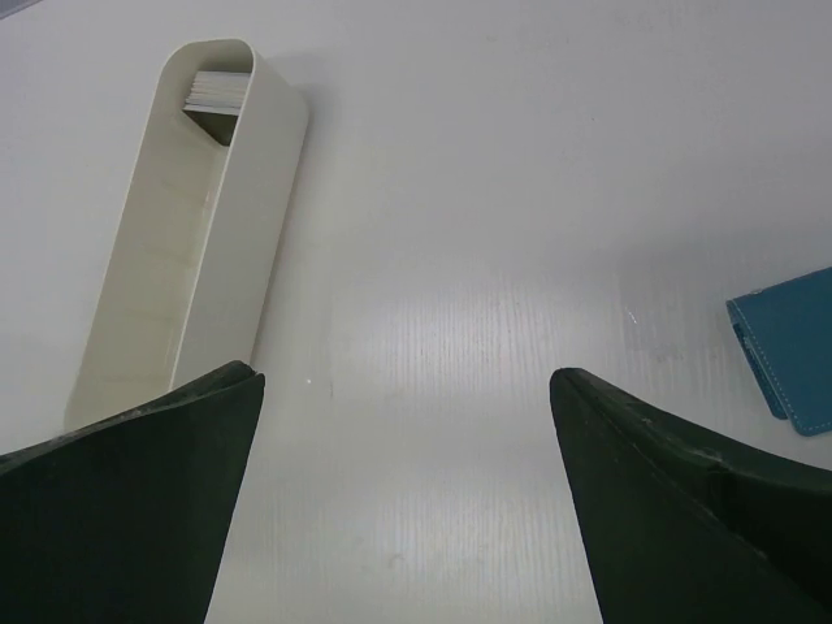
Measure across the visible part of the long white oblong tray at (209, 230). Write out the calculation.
Actual size ≈ 12.2 cm
Edges: (119, 225), (271, 267)
Size in pixels = √((271 − 119)² + (267 − 225)²) = 158 px
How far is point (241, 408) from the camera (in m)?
0.13
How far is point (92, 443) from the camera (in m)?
0.08
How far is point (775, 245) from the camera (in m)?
0.31
